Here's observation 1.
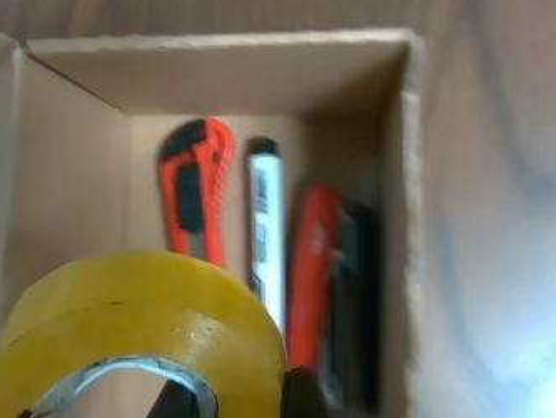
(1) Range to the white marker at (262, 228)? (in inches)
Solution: about 10.2 inches
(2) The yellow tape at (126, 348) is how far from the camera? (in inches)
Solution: about 3.2 inches
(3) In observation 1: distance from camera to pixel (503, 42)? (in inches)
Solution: about 10.6 inches
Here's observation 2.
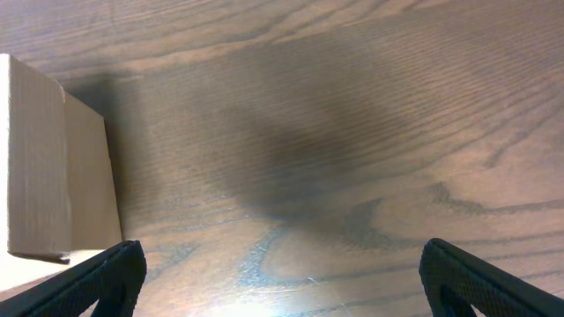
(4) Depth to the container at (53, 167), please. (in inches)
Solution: about 7.7 inches
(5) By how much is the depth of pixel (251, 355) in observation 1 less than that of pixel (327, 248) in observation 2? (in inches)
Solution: 5.9 inches
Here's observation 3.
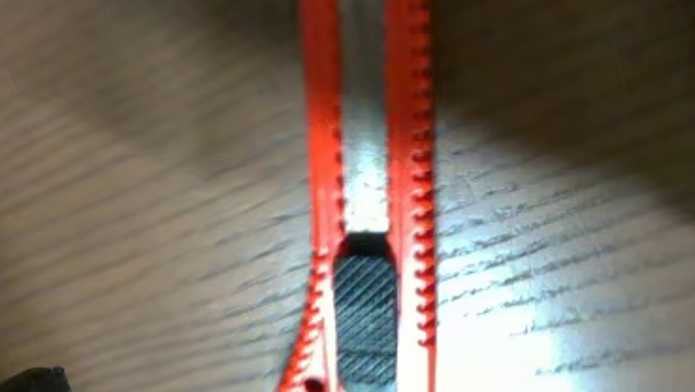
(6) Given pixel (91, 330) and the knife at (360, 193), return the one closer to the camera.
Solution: the knife at (360, 193)
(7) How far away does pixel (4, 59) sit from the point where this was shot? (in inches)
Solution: about 5.5 inches
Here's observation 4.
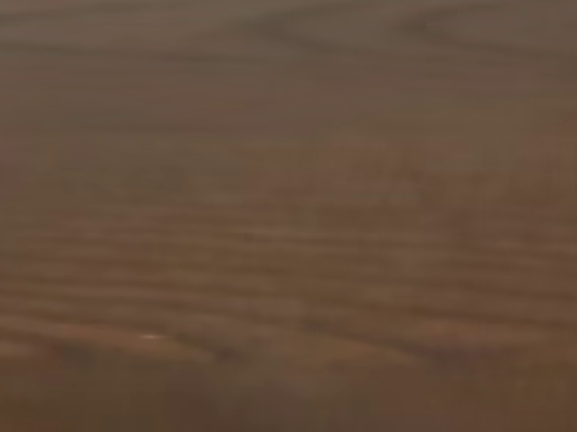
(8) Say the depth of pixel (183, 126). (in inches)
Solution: about 17.7 inches
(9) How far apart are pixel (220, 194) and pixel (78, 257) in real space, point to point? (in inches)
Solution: about 2.7 inches
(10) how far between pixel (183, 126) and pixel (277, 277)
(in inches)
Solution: about 4.6 inches
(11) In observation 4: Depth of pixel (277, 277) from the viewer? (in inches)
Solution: about 14.4 inches
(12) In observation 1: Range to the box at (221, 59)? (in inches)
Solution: about 7.7 inches
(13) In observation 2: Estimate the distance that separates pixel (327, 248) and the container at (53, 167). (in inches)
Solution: about 8.3 inches
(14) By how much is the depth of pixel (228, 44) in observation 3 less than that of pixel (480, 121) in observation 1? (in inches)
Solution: 5.5 inches
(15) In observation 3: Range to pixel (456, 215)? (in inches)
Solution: about 5.2 inches
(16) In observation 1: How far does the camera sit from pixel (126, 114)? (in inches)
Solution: about 10.9 inches
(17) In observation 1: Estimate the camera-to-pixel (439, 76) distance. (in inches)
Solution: about 10.7 inches
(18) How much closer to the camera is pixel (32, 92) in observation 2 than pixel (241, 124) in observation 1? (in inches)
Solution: 3.0 inches
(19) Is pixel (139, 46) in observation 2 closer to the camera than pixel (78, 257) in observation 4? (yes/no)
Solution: yes
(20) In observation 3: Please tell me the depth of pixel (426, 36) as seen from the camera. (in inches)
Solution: about 4.7 inches
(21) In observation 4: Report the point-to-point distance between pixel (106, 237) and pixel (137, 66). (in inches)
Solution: about 5.6 inches
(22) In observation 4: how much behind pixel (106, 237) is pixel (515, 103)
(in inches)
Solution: about 2.6 inches
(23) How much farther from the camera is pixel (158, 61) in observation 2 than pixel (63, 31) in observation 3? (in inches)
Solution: 6.5 inches
